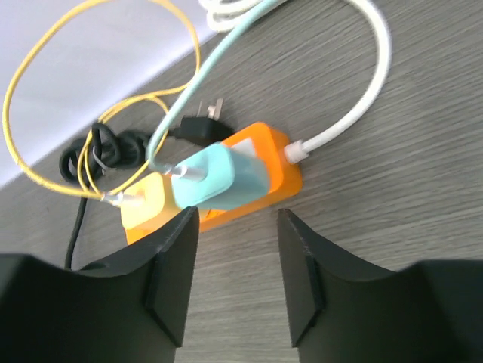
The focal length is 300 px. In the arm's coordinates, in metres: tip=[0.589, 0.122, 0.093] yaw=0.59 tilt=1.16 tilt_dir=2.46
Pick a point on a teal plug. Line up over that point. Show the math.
Teal plug: at (219, 178)
Spot straight below the gripper: (293, 223)
Error right in the picture ≈ -0.007 m
Error up in the picture ≈ 0.019 m
Picture right, in the arm's axes = (cos(yaw), sin(yaw)) = (cos(0.59), sin(0.59)) = (0.831, 0.556)
Picture up, in the arm's axes = (-sin(yaw), cos(yaw)) = (-0.556, 0.831)
Move = error right * picture right + error up * picture up = -0.007 * (0.831, 0.556) + 0.019 * (-0.556, 0.831) = (-0.016, 0.012) m
New position = tip + move = (0.589, 0.122) + (-0.016, 0.012) = (0.573, 0.134) m
Distance to move = sqrt((-0.016)^2 + 0.012^2) = 0.02000 m
Lined up before the move (within 0.02 m)? 0.02000 >= 0.02, so no
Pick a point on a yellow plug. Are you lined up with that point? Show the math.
Yellow plug: at (146, 202)
Spot straight below the gripper: (293, 223)
Error right in the picture ≈ -0.062 m
Error up in the picture ≈ 0.010 m
Picture right, in the arm's axes = (cos(yaw), sin(yaw)) = (cos(0.59), sin(0.59)) = (0.831, 0.556)
Picture up, in the arm's axes = (-sin(yaw), cos(yaw)) = (-0.556, 0.831)
Move = error right * picture right + error up * picture up = -0.062 * (0.831, 0.556) + 0.010 * (-0.556, 0.831) = (-0.057, -0.026) m
New position = tip + move = (0.589, 0.122) + (-0.057, -0.026) = (0.532, 0.096) m
Distance to move = sqrt((-0.057)^2 + (-0.026)^2) = 0.063 m
Lined up (within 0.02 m)? 0.063 >= 0.02, so no
